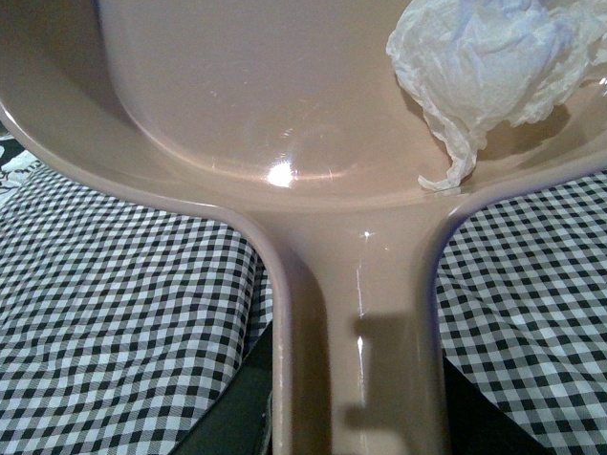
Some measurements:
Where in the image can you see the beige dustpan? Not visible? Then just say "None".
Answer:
column 266, row 113
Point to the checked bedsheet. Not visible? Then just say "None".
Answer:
column 102, row 314
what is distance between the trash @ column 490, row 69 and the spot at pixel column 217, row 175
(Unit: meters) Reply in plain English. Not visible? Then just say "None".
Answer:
approx 0.097 m
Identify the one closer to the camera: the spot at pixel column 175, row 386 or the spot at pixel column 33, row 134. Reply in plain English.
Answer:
The spot at pixel column 33, row 134, I think.
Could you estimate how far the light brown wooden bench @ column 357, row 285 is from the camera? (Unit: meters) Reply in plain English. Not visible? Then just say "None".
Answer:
None
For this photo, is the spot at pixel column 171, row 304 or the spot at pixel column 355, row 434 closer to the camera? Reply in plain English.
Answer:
Should be the spot at pixel column 355, row 434.
